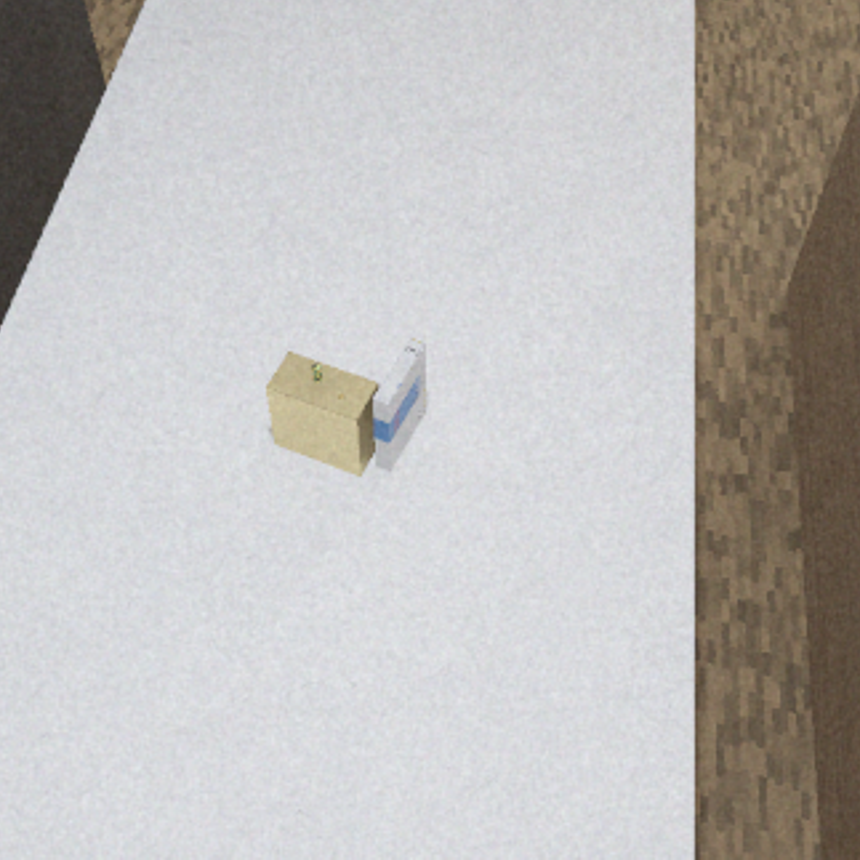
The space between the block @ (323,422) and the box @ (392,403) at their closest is 0.005 m.
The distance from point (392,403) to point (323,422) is 0.049 m.
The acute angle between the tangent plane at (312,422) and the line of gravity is 0 degrees.
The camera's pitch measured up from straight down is 35 degrees.
